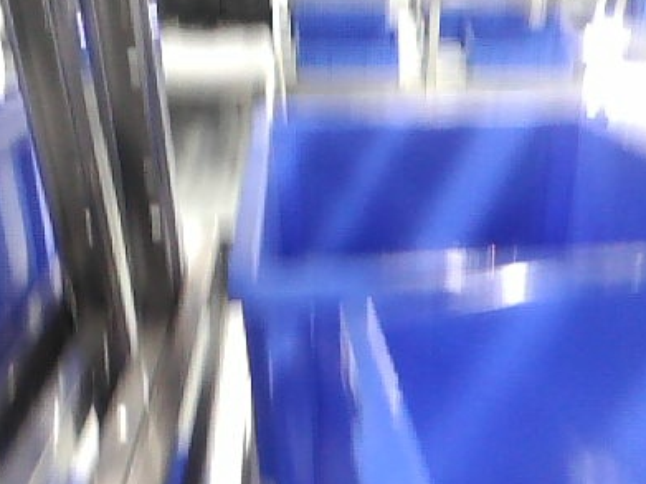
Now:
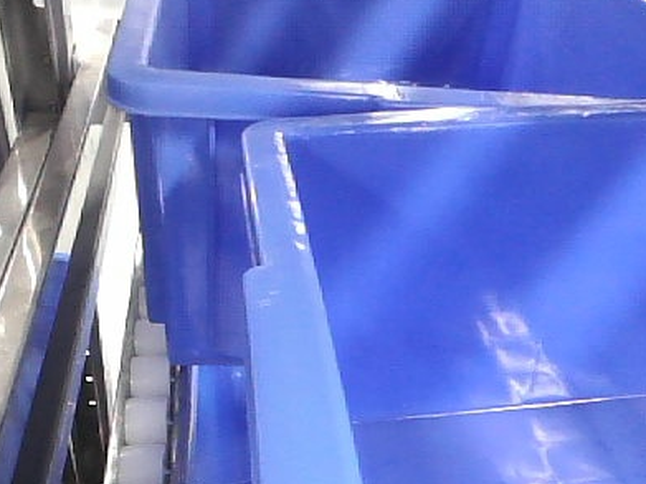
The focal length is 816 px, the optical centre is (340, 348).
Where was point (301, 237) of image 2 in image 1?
[395, 401]
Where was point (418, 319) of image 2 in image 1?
[509, 470]
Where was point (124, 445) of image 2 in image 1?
out of view
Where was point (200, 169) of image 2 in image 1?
[303, 352]
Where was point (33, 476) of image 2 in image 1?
out of view
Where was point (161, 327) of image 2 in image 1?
out of view
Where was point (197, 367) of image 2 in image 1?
out of view
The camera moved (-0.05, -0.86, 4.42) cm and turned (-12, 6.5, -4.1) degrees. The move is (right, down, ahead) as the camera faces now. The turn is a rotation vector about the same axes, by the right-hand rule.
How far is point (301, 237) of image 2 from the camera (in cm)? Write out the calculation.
In image 1: (395, 401)
Lens distortion: small
Without the rotation = (395, 401) rotated by (12, -6.5, 4.1) degrees = (304, 230)
Shift in y = 230 - 237 = -7 px, too small to triangulate
Estimated depth ≈ 26.5 cm
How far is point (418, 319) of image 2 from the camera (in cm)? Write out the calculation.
In image 1: (509, 470)
Lens distortion: small
Without the rotation = (509, 470) rotated by (12, -6.5, 4.1) degrees = (410, 306)
Shift in y = 306 - 319 = -13 px
Pixels from centre = 306 - 348 = -42 px
Depth = (focal length × move down - pixels from centre × move ahead) / shift = (816 × (-0.86) - (-42) × 4.42) / (-13) = (-701.76 - (-185.64)) / (-13) = -516.12 / (-13) = 39.7 cm
